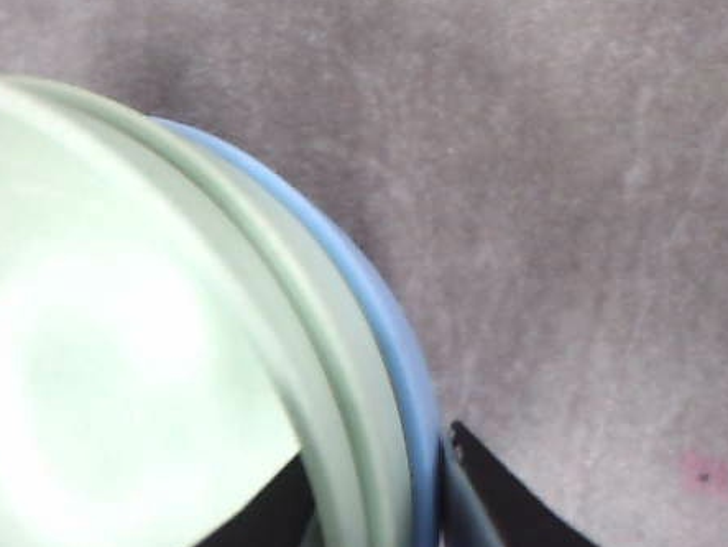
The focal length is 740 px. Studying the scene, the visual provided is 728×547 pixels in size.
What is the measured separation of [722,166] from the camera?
0.165 metres

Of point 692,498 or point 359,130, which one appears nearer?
point 692,498

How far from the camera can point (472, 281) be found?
17.9 cm

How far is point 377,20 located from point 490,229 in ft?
0.198

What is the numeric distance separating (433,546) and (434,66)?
117 millimetres

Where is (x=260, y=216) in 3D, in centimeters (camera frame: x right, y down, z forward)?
(-1.4, -0.8, 10.4)

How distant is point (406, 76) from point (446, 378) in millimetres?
76

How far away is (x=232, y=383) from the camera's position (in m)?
0.155

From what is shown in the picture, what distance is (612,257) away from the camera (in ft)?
0.560

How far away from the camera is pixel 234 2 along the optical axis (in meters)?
0.200

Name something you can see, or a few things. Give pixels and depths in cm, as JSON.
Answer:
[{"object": "top green bowl", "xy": [53, 353], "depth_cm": 16.1}, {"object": "blue bowl", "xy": [403, 353], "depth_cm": 12.1}]

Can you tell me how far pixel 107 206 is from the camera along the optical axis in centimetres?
14.4

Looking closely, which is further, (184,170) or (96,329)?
(96,329)

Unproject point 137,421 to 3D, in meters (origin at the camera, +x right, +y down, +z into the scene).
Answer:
(-0.049, 0.032, 0.161)

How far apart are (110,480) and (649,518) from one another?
121 mm

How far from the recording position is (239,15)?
0.653ft

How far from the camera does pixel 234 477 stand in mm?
156
